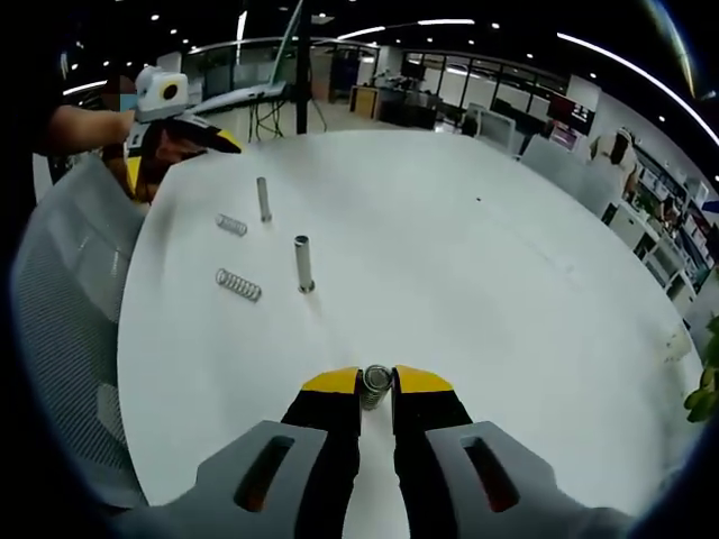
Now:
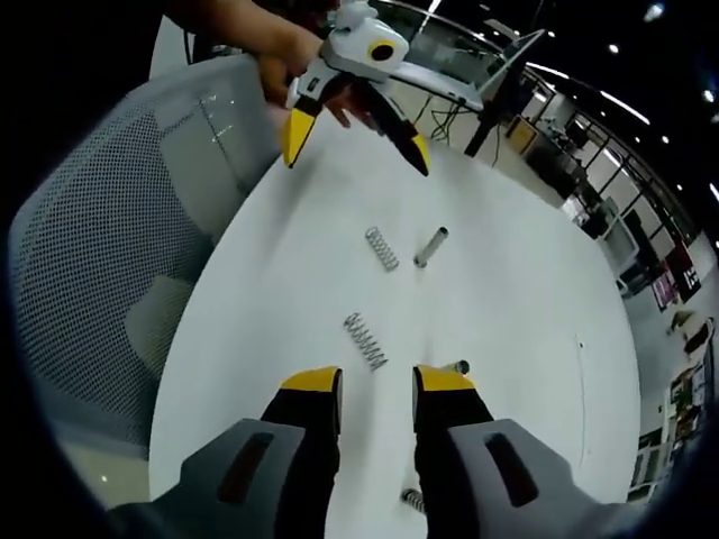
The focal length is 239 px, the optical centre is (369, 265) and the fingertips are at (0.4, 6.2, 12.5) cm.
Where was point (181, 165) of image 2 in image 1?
[76, 259]
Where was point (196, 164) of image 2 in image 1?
[87, 252]
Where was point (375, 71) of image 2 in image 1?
[173, 107]
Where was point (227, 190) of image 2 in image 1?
[115, 264]
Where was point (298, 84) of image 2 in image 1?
[126, 145]
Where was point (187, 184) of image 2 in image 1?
[85, 273]
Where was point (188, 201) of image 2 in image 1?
[90, 285]
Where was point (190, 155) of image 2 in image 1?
[81, 247]
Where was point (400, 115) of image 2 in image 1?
[204, 126]
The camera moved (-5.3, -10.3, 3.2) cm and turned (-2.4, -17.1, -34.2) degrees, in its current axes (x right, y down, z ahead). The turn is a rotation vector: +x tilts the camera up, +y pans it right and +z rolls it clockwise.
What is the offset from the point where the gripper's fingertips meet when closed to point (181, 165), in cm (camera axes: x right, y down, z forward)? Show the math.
Same point in image 1: (76, 259)
Lens distortion: too large to triangulate
Depth ≈ 16.8 cm
Right of the camera ≈ -18.8 cm
Down from the camera ≈ -10.0 cm
From the fingertips = (right, down, depth) - fingertips = (-18.8, -10.0, 16.8) - (0.4, 6.2, 12.5) = (-19.2, -16.2, 4.3) cm
Between the fingers? no
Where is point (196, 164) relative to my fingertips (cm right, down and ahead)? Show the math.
Same point in image 1: (87, 252)
Lens distortion: too large to triangulate
Depth ≈ 18.7 cm
Right of the camera ≈ -18.4 cm
Down from the camera ≈ -10.7 cm
From the fingertips = (right, down, depth) - fingertips = (-18.4, -10.7, 18.7) - (0.4, 6.2, 12.5) = (-18.8, -16.9, 6.2) cm
Between the fingers? no
